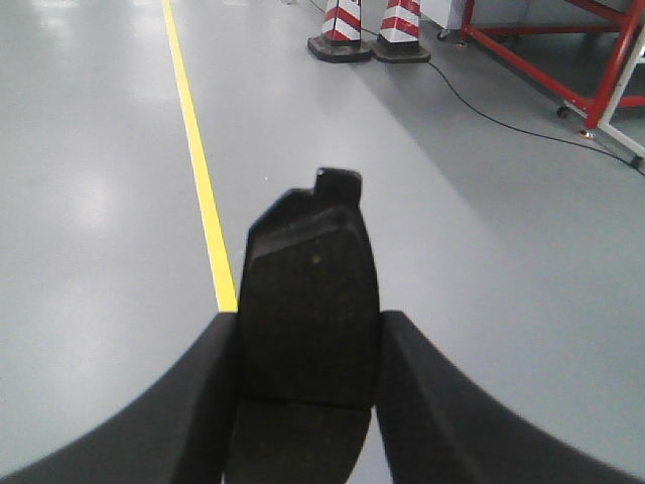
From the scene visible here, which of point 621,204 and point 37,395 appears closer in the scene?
point 37,395

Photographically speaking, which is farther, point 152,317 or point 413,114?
point 413,114

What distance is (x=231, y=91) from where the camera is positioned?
2.658 m

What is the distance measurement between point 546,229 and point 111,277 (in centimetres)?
155.1

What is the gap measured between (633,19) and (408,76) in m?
1.187

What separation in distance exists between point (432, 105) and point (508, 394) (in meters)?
1.795

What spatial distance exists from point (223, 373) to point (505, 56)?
3379 millimetres

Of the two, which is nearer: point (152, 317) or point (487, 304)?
point (152, 317)

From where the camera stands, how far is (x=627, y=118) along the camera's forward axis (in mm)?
2689

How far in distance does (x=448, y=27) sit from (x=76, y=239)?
2.907 meters

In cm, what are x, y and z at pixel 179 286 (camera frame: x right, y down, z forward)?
(-39.1, 20.0, 151.3)

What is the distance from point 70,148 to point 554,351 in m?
1.951

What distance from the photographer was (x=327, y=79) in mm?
2897

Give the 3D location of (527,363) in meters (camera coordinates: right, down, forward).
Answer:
(0.606, 0.394, 1.383)

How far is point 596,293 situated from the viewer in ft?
5.320

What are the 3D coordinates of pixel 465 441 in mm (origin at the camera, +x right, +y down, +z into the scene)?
(24, 33, 76)

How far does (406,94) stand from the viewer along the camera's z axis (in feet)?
9.207

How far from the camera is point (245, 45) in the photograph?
3.233 metres

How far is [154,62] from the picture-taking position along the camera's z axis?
2906 mm

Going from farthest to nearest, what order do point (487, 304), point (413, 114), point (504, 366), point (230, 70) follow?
1. point (230, 70)
2. point (413, 114)
3. point (487, 304)
4. point (504, 366)

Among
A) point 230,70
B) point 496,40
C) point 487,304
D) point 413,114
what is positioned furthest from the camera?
point 496,40

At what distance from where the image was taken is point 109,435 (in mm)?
78

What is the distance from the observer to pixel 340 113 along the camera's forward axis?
2551mm
